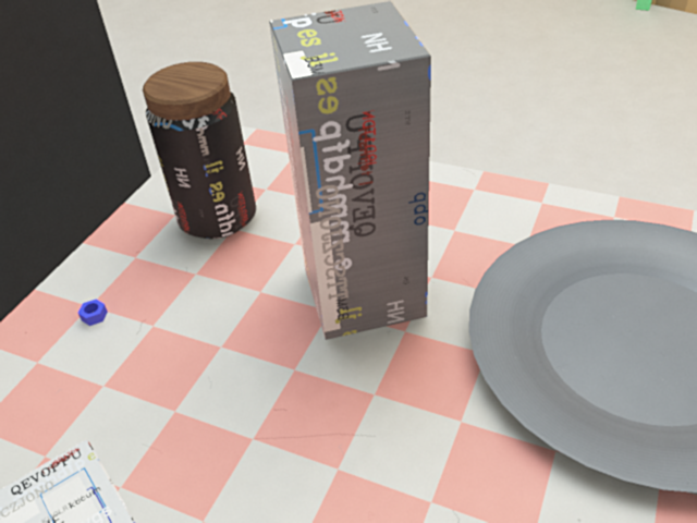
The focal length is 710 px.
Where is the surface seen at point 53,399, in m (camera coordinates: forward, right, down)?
(0.443, -0.184, 0.086)

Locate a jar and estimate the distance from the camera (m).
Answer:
(200, 148), 0.486 m

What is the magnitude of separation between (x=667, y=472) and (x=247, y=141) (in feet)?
1.445

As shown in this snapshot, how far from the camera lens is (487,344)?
43.6 cm

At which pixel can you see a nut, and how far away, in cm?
(89,314), 48.4 cm

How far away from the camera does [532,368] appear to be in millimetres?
424

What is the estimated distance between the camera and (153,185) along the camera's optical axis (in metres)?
0.606

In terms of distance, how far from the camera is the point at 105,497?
0.359m

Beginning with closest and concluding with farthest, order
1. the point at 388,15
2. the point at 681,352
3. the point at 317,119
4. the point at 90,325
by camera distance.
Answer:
the point at 317,119, the point at 388,15, the point at 681,352, the point at 90,325

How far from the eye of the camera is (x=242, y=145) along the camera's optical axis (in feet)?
1.694

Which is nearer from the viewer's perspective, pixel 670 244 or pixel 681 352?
pixel 681 352

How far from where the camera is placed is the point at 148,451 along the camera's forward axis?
1.346ft

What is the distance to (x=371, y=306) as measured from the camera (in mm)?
453

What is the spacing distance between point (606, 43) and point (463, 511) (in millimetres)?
2460

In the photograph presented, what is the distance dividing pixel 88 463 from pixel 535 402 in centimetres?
24.7

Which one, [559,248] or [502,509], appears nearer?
[502,509]

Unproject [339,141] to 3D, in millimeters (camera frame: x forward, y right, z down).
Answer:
(366, -5, -62)

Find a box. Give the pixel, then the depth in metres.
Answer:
(358,161), 0.377 metres

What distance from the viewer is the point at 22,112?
605mm

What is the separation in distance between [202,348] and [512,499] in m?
0.216
